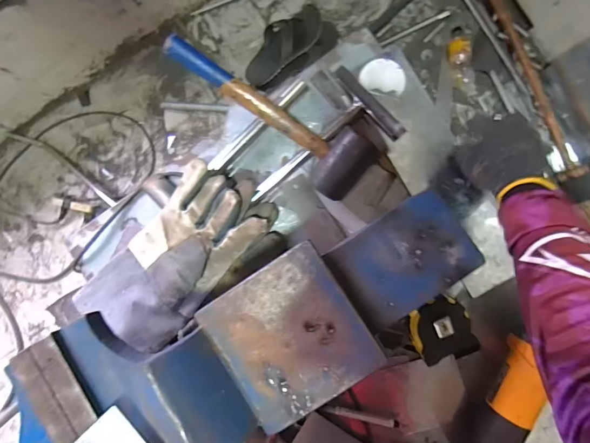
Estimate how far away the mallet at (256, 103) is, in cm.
50.9
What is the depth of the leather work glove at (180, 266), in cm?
54.2
